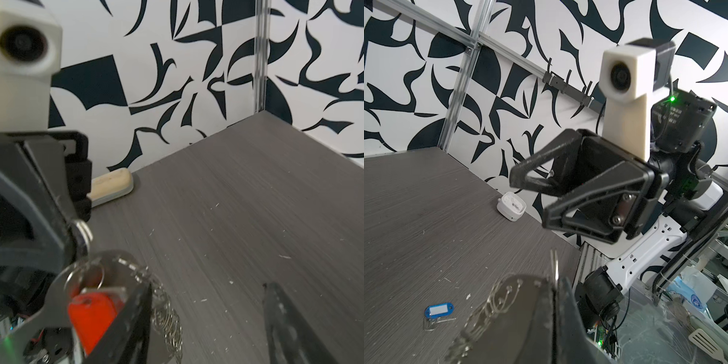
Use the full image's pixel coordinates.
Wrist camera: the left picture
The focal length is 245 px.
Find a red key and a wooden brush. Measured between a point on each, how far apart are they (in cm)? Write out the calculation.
Red key: pixel (93, 315), depth: about 9.8 cm
Wooden brush: pixel (111, 186), depth: about 63.1 cm
Gap in the image plane: about 20.6 cm
Depth gap = 63.1 - 9.8 = 53.3 cm
Total distance = sqrt(gap in the image plane^2 + depth gap^2) = sqrt(20.6^2 + 53.3^2) = 57.1 cm
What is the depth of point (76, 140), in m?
0.19
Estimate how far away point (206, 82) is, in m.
0.80
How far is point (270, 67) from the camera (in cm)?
84.6
